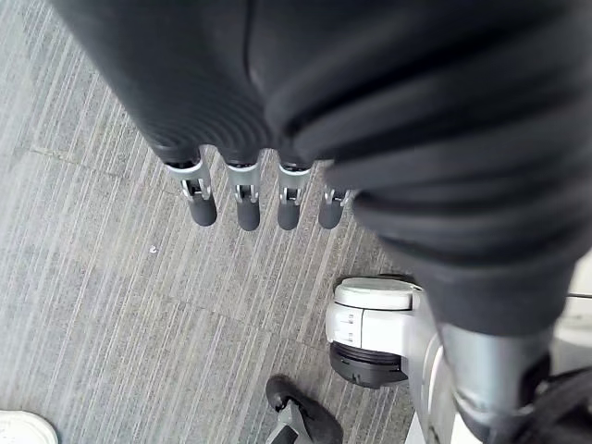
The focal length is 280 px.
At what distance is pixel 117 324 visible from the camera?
0.63 metres

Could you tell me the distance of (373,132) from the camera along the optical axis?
64 millimetres

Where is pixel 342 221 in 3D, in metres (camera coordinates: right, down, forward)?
(0.081, -0.017, 0.601)

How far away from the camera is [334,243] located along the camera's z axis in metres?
0.60

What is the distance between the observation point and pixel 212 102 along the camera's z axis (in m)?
0.07

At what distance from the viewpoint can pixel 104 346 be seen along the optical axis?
634 mm

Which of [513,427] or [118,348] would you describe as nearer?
[513,427]

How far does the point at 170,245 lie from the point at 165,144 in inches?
23.31

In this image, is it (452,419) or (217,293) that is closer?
(452,419)

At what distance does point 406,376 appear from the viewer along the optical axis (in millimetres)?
330

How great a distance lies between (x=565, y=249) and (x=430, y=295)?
39 mm

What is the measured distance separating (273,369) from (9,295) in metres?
0.64

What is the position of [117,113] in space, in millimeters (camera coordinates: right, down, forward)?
(-431, -267, 649)

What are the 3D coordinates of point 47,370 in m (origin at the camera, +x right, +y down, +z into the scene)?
(-0.596, 0.326, 0.644)

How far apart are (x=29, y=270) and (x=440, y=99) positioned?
89.9cm

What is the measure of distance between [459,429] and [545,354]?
79mm

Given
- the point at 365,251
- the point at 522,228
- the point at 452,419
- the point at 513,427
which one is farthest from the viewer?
the point at 365,251

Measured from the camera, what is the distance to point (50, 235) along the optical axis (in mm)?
647

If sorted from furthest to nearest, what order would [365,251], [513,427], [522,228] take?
1. [365,251]
2. [513,427]
3. [522,228]

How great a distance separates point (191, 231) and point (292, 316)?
11.52 inches

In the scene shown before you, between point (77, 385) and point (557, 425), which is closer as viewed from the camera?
point (557, 425)

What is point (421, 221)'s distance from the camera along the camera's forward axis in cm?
7.8

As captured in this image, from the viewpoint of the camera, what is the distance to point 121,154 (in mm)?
646
